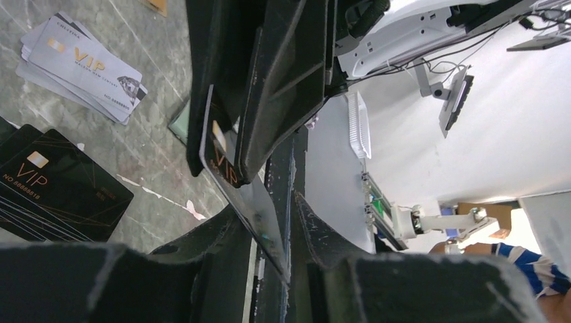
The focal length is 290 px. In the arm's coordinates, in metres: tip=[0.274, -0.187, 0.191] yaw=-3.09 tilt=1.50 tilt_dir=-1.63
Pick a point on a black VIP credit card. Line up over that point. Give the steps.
Black VIP credit card: pixel (78, 196)
Spot straight below the gripper: (96, 248)
Gap right in the picture ≈ -0.029 m
Gap up in the picture ≈ 0.034 m
Picture right, in the arm's axes = (cos(yaw), sin(yaw)) = (cos(-3.09), sin(-3.09)) = (-0.999, -0.052)
Picture up, in the arm's axes = (-sin(yaw), cos(yaw)) = (0.052, -0.999)
Move = gap right · picture right + gap up · picture up = -0.029 · (-0.999, -0.052) + 0.034 · (0.052, -0.999) = (0.031, -0.032) m
New position = tip + move = (0.274, -0.187) + (0.031, -0.032) = (0.305, -0.219) m
Length of the move = √(0.031² + (-0.032)²) = 0.045 m
Already lined up (within 0.02 m)? 0.045 ≥ 0.02, so no
